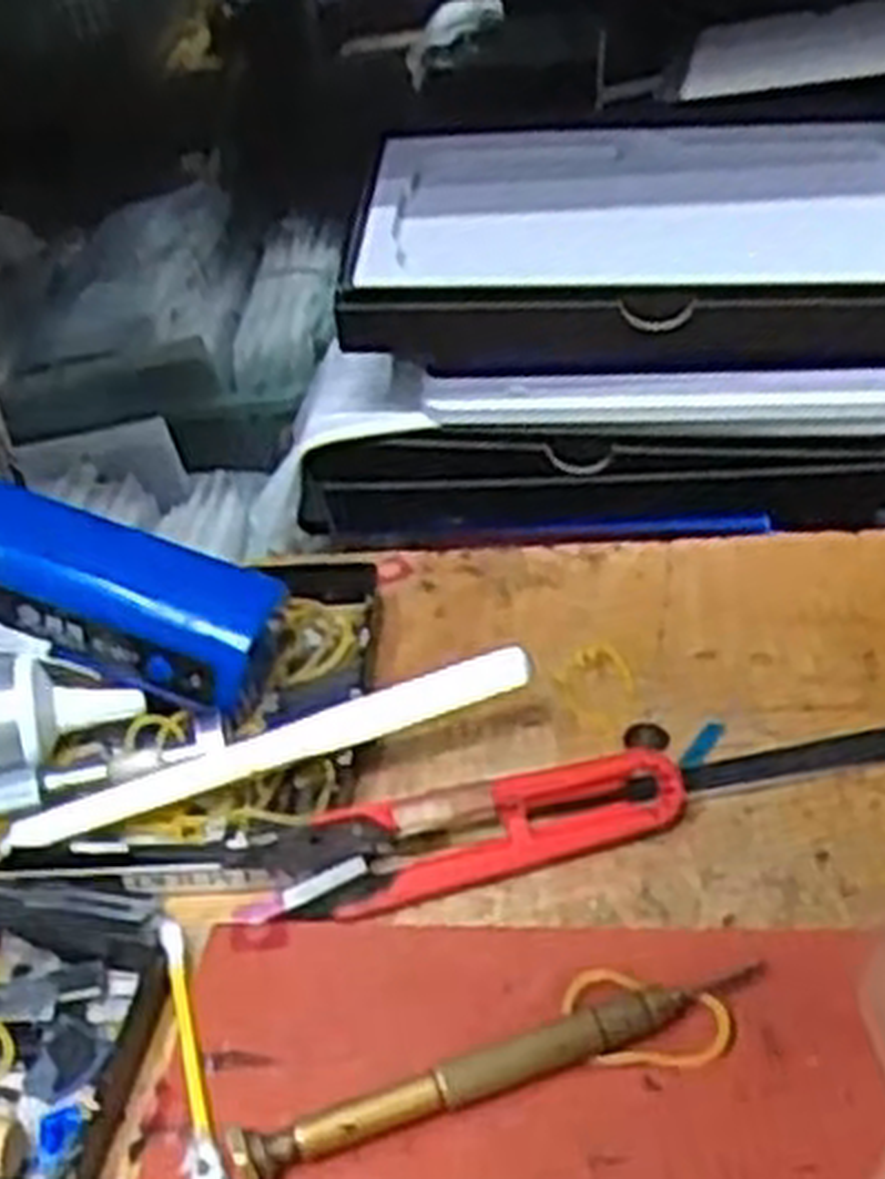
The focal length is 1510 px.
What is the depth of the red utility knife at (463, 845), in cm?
33.6
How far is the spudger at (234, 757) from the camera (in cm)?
35.6
